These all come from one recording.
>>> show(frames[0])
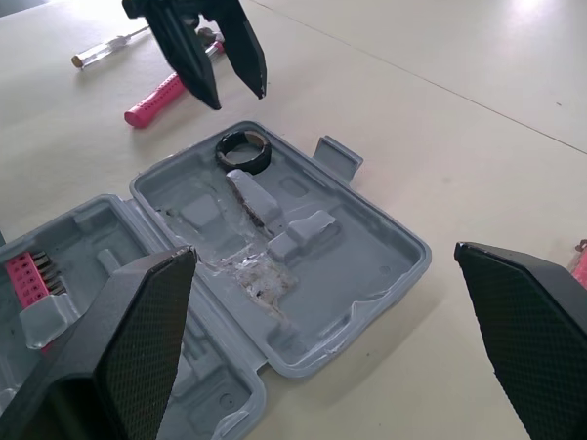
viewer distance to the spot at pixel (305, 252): 25.3 cm
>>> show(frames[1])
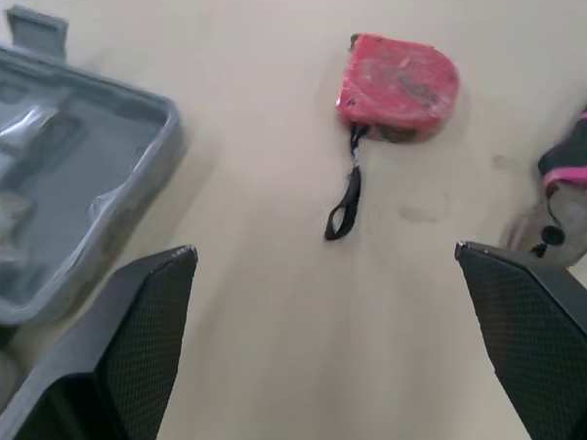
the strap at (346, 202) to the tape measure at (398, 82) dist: 6.8 cm
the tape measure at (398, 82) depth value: 19.2 cm
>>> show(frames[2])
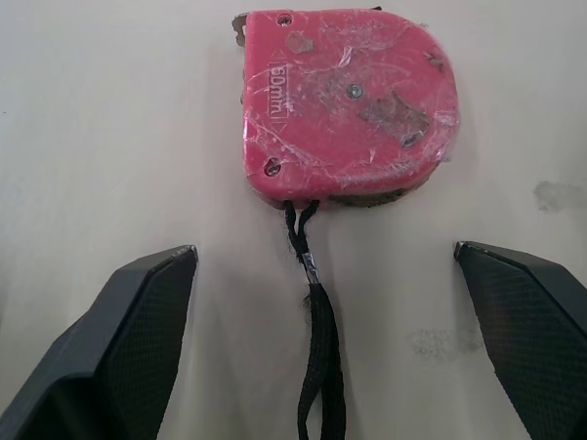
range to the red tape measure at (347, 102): 10.3 cm
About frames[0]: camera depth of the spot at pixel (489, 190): 29.7 cm
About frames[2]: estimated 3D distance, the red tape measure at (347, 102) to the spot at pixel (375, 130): 1.1 cm
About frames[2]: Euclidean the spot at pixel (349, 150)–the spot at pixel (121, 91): 8.0 cm
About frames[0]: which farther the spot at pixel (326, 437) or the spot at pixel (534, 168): the spot at pixel (534, 168)
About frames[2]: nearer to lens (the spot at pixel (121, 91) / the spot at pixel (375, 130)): the spot at pixel (375, 130)
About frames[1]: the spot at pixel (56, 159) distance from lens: 18.9 cm
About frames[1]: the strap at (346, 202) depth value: 17.8 cm
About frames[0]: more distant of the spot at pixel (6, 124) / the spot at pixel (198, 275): the spot at pixel (6, 124)
